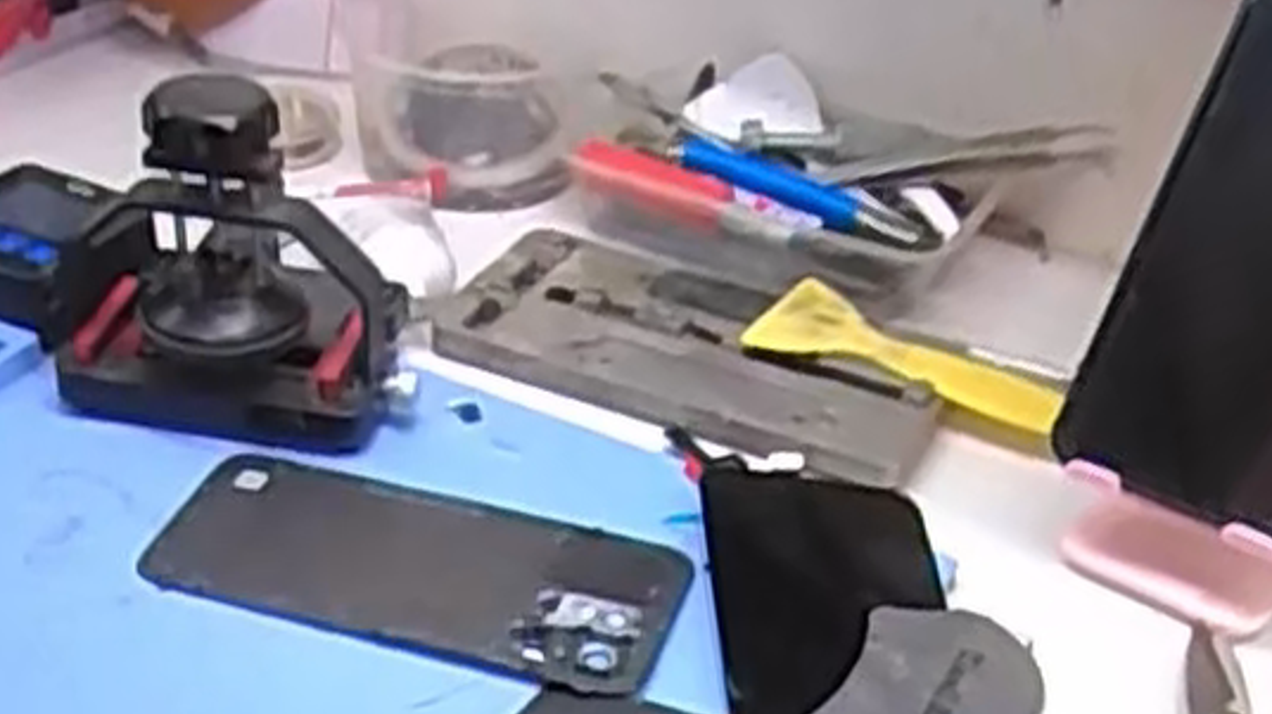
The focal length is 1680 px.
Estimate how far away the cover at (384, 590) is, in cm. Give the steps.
Edge pixels: (173, 513), (671, 632)
Physical size ≈ 15.4 cm
Size in the image = √((671 - 173)² + (632 - 513)²) = 512 px
Distance = focal length × physical size / size in the image = 1680 × 15.4 / 512 = 50.5 cm
